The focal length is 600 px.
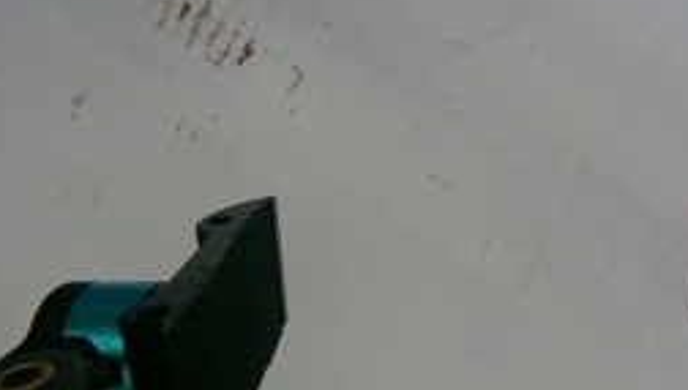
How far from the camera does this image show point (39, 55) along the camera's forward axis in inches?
14.79

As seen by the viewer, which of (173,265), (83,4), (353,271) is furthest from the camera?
(83,4)

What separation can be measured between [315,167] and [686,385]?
220 mm

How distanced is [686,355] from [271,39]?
27.4cm

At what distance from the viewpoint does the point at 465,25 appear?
31.1cm

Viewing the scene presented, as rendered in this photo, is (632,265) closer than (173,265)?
Yes

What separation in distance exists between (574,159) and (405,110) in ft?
0.303

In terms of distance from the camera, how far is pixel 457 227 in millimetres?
305

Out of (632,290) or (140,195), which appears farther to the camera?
(140,195)

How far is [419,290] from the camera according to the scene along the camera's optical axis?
30.8 centimetres

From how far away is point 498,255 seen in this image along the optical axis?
11.75 inches

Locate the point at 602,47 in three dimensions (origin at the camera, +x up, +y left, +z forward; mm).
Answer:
(77, -133, 292)

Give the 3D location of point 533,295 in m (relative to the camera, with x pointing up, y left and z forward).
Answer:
(-0.052, -0.097, 0.292)

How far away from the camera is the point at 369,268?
1.035 feet

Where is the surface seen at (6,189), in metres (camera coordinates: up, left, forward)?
(0.003, 0.193, 0.375)

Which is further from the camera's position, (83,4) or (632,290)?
(83,4)

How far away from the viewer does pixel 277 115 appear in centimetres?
33.4

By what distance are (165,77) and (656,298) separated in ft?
0.956

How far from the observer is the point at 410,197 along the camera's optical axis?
312 millimetres

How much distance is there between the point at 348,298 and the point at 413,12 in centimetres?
15.8

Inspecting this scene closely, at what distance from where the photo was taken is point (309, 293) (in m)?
0.323

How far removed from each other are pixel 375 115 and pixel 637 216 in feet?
0.478

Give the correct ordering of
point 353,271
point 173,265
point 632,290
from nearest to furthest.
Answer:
point 632,290
point 353,271
point 173,265
